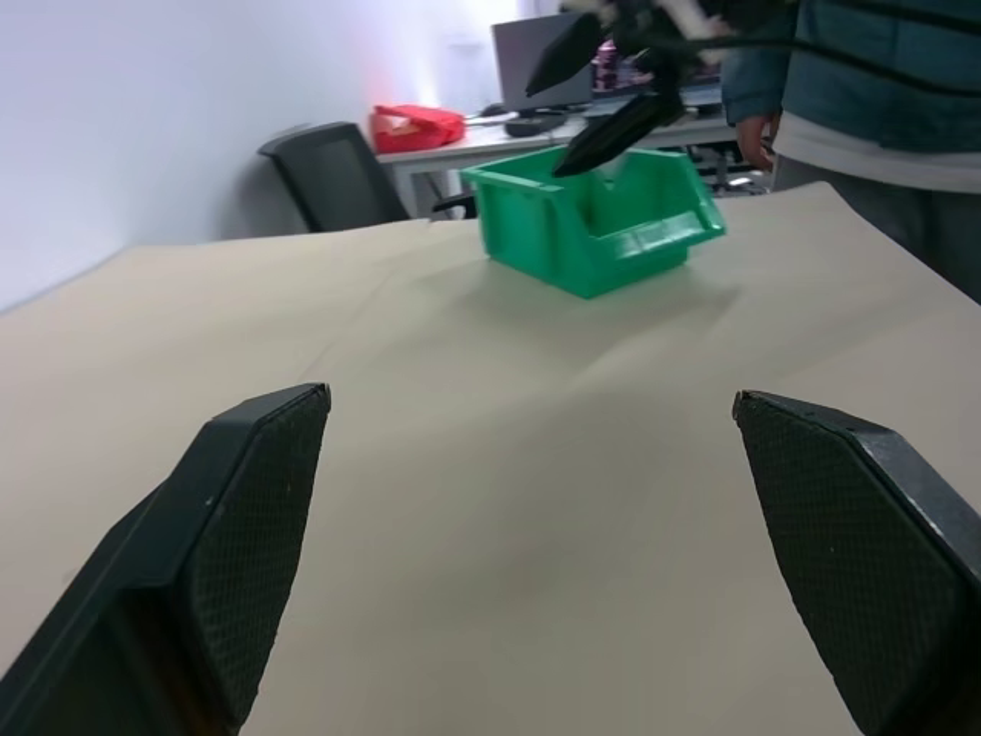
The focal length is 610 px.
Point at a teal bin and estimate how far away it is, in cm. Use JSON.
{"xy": [615, 249], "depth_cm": 43.6}
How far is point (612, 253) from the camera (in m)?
0.434
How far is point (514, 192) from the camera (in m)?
0.484
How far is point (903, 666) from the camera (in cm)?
6.2
